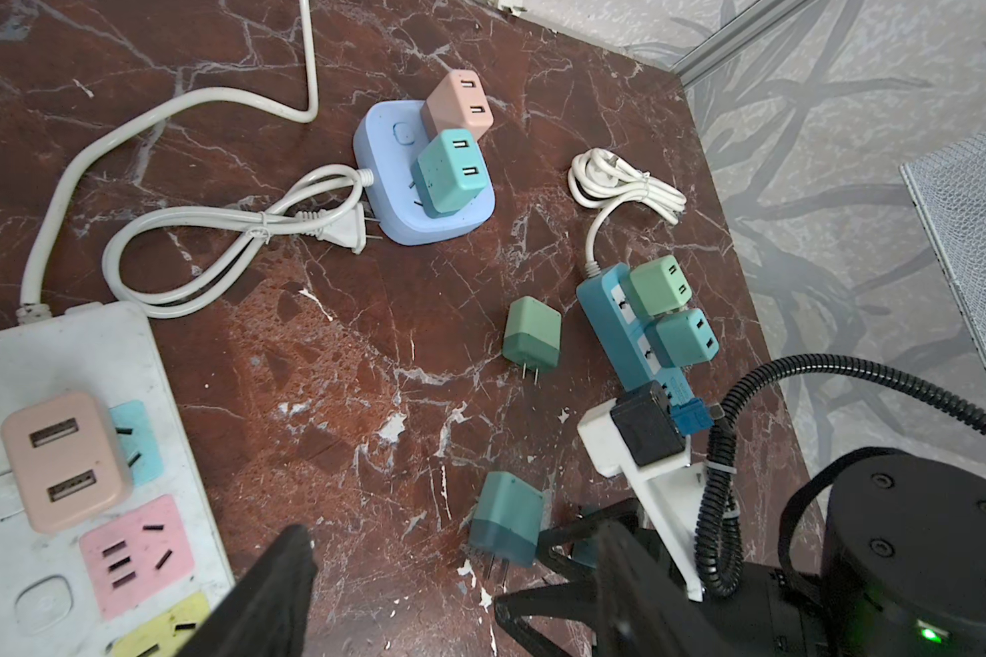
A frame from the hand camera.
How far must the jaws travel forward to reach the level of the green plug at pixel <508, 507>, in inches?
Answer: 5.7 inches
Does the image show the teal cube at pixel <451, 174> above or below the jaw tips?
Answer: Above
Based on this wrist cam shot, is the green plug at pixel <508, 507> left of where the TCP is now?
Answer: No
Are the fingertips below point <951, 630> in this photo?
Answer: No
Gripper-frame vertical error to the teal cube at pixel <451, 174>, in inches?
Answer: 0.9 inches up
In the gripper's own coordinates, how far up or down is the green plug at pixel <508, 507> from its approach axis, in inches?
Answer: 6.5 inches down
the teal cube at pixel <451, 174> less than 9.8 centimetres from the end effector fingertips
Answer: No
